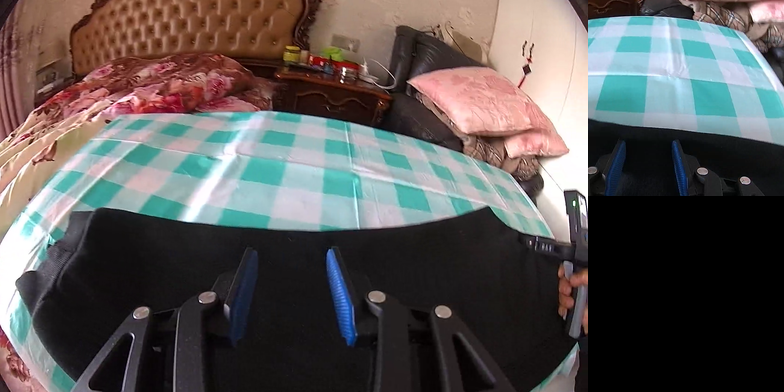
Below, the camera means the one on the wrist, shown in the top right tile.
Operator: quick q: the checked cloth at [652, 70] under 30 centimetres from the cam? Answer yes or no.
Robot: Yes.
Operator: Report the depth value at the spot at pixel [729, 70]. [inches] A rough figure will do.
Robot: 9 inches.
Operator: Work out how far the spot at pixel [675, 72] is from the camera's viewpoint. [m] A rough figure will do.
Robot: 0.20 metres.
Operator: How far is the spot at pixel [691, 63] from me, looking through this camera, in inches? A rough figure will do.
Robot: 8 inches.
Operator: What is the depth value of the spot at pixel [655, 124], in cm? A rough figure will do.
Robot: 14 centimetres.
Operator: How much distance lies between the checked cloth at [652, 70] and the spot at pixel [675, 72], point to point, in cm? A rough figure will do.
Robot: 3 centimetres.
